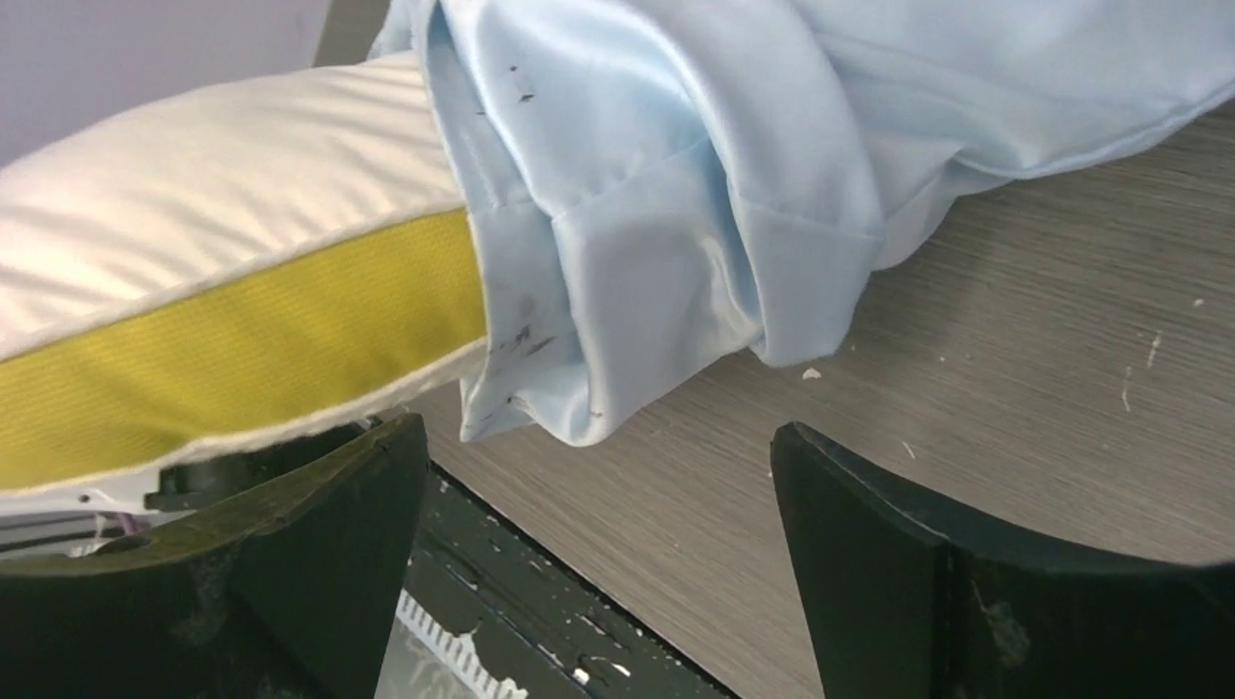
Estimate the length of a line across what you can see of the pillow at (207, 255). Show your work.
Actual size ≈ 8.3 cm
Opposite edges: (169, 100), (255, 447)
Apparent size = √((255 − 169)² + (447 − 100)²) = 357 px
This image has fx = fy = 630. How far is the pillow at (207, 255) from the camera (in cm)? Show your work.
Depth = focal length × actual size / apparent size = 630 × 8.3 / 357 = 14.6 cm
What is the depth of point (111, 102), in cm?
58.4
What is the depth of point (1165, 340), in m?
0.280
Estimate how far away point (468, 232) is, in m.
0.146
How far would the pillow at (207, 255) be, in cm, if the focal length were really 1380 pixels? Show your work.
Depth = focal length × actual size / apparent size = 1380 × 8.3 / 357 = 32.1 cm
